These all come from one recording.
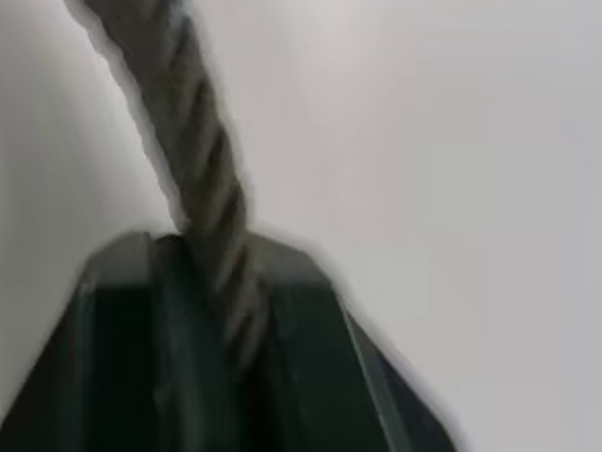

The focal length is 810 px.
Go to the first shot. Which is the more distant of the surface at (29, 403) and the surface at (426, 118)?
surface at (426, 118)
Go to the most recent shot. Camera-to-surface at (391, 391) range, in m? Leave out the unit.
0.066
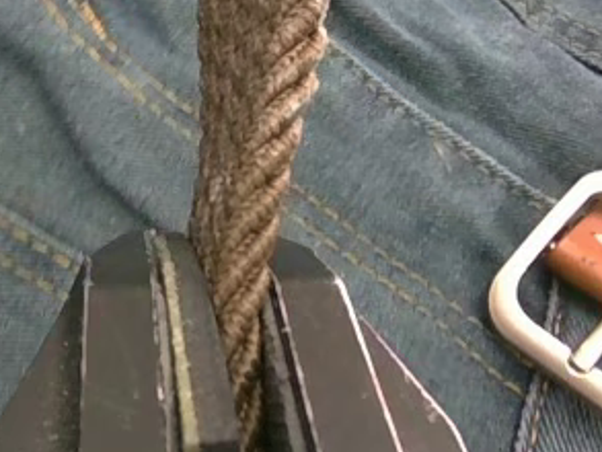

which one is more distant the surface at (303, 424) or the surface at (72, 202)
surface at (72, 202)
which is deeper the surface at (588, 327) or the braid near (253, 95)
surface at (588, 327)
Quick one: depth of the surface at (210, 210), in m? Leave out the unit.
0.077
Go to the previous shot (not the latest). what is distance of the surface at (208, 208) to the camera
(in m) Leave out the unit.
0.074
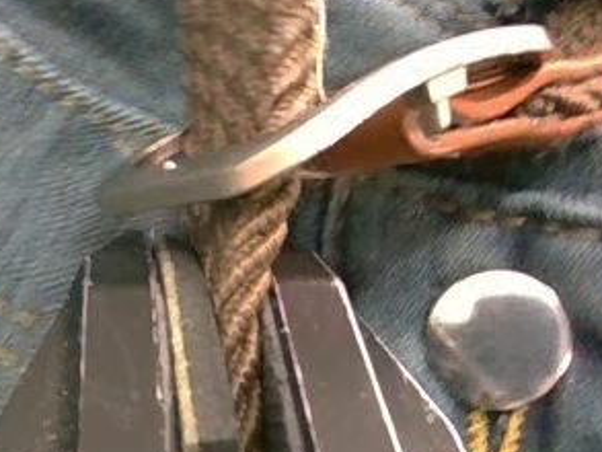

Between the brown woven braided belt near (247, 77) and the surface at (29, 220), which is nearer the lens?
brown woven braided belt near (247, 77)
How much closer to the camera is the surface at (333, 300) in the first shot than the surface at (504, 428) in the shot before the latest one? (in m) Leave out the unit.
0.081
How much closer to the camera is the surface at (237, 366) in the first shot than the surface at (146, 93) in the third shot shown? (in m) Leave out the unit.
0.046
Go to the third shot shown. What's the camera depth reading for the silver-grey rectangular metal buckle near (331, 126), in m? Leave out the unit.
0.071
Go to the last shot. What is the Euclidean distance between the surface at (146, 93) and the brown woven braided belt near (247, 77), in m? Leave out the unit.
0.046
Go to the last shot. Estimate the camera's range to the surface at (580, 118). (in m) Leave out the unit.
0.098
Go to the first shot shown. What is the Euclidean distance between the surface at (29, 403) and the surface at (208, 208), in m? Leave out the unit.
0.024
